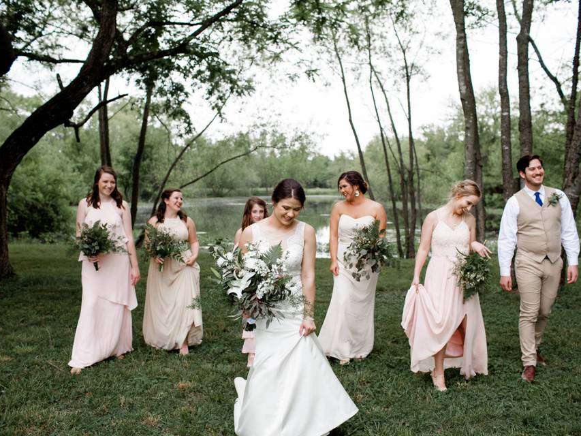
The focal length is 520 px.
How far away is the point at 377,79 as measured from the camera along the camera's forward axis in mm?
23107

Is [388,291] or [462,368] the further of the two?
[388,291]

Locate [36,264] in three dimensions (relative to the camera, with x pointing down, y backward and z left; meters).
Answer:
(1.43, -15.86, 7.79)

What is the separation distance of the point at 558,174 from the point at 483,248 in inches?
986

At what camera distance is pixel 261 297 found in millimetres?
4062

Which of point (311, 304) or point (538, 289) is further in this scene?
point (538, 289)

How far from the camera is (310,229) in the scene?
4536 millimetres

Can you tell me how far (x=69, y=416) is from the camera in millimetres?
4919

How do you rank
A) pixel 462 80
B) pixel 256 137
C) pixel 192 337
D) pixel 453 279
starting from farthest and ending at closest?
pixel 256 137 → pixel 462 80 → pixel 192 337 → pixel 453 279

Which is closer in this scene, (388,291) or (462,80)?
(462,80)

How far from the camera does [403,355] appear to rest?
23.1ft

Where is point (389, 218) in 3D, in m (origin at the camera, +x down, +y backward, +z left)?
(0.03, -43.15, -8.22)

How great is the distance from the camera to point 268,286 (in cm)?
404

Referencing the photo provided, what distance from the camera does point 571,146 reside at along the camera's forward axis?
34.2 ft

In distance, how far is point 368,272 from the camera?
22.8 feet

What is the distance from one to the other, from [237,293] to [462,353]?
10.9 ft

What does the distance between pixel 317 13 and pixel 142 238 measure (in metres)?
8.58

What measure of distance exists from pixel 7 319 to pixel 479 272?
304 inches

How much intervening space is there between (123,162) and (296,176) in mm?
13050

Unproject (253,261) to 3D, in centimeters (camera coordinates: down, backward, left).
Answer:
(34, -412, 30)

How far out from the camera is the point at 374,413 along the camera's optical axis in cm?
501

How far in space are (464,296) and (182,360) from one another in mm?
3629

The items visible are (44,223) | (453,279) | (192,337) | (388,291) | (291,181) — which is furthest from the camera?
(44,223)
